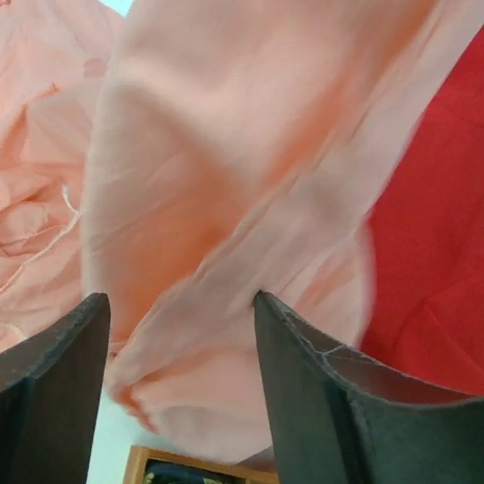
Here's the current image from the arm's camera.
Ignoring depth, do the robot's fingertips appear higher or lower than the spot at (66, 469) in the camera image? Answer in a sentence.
In the camera image, the robot's fingertips appear higher than the spot at (66, 469).
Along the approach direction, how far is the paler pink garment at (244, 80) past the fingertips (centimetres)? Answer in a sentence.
Projected onto the approach axis, the distance from the fingertips to the paler pink garment at (244, 80) comes to 6.0 centimetres.
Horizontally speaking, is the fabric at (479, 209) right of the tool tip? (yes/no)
yes
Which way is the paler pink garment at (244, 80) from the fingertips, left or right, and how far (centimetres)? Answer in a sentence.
Laterally, the paler pink garment at (244, 80) lies away from the gripper tips by 2.2 centimetres to the right.
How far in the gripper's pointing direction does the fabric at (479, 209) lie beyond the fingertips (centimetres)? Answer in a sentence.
The fingertips would draw level with the fabric at (479, 209) after a forward move of 14.0 centimetres.
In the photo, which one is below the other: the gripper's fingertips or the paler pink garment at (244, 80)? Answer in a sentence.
In the photo, the gripper's fingertips are below the paler pink garment at (244, 80).
